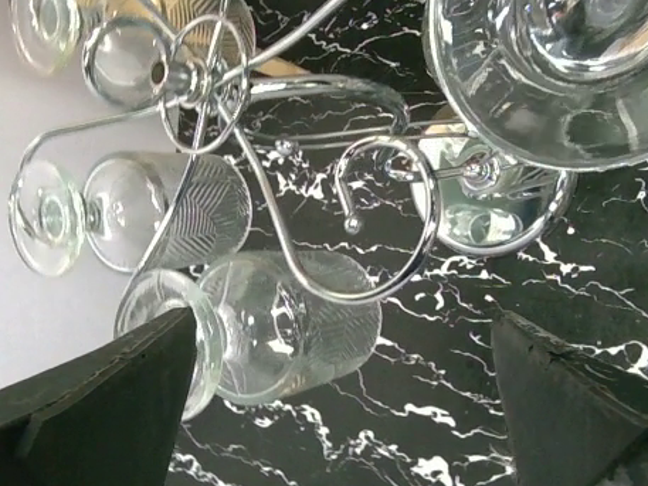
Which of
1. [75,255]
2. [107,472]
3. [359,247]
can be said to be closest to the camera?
[107,472]

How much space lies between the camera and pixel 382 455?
55.0 cm

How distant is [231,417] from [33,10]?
1.717ft

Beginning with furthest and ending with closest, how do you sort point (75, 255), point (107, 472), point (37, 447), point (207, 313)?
point (75, 255) → point (207, 313) → point (107, 472) → point (37, 447)

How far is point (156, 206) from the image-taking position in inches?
11.76

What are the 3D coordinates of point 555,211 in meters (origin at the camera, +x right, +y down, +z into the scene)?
(0.191, -0.026, 0.448)

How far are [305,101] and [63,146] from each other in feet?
0.89

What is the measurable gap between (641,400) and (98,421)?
8.9cm

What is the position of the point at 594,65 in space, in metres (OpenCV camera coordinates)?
(0.066, -0.043, 0.133)

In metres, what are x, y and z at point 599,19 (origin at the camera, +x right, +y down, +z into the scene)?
(0.067, -0.054, 0.131)

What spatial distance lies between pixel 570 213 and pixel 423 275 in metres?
0.14

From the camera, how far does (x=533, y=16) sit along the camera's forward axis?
0.13 m

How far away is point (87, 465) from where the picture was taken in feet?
0.29

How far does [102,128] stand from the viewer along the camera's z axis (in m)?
0.66

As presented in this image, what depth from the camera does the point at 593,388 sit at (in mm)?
90

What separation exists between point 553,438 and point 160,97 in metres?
0.18

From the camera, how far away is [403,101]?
0.53m

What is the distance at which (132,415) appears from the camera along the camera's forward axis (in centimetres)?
10.8

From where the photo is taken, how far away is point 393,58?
0.54 meters

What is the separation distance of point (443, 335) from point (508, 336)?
387 millimetres

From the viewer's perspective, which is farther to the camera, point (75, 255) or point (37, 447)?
point (75, 255)

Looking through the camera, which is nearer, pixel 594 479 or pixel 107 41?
pixel 594 479
